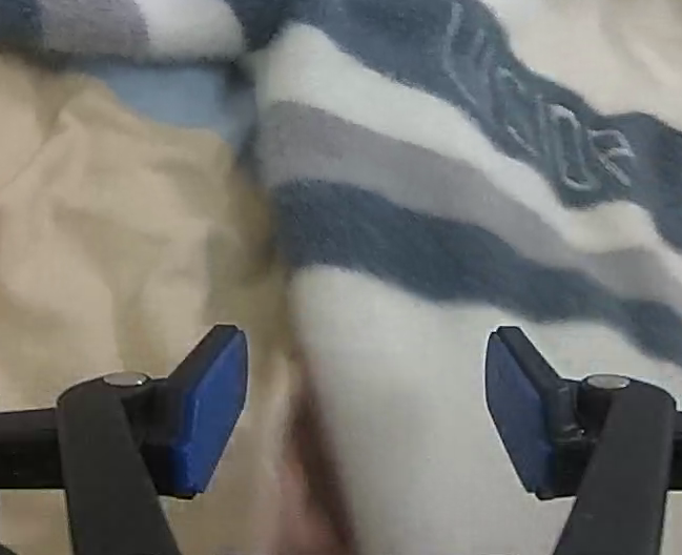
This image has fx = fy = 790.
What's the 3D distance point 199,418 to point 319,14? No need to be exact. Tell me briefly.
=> About 17 cm.
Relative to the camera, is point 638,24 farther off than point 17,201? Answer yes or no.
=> yes
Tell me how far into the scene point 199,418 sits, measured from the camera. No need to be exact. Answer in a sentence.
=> It's roughly 11 cm from the lens.
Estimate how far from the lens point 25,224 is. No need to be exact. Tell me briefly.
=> About 19 cm.
